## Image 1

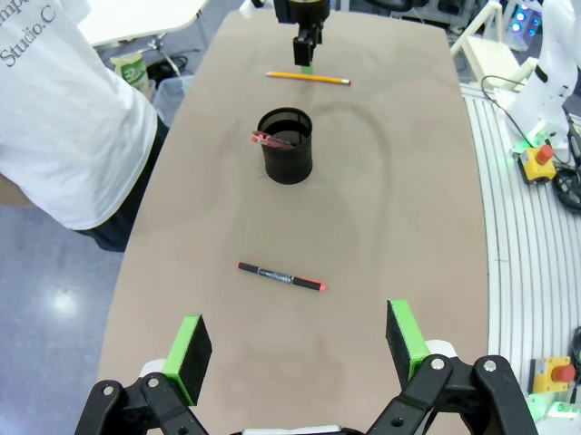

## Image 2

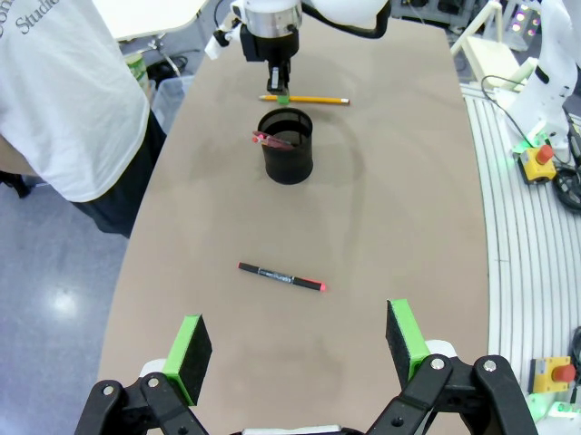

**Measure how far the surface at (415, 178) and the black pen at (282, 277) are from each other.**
They're about 28.6 cm apart.

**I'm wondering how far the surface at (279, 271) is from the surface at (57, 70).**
My estimate is 50.9 cm.

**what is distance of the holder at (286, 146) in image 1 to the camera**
About 46.8 cm.

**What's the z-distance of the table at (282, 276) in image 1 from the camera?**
Estimated at 48.1 cm.

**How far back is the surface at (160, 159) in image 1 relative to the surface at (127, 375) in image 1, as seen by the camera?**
It's 15.4 cm farther away.

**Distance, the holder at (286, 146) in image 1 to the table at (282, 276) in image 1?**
It comes to 19.1 cm.

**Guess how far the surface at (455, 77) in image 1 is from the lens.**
The depth is 64.1 cm.

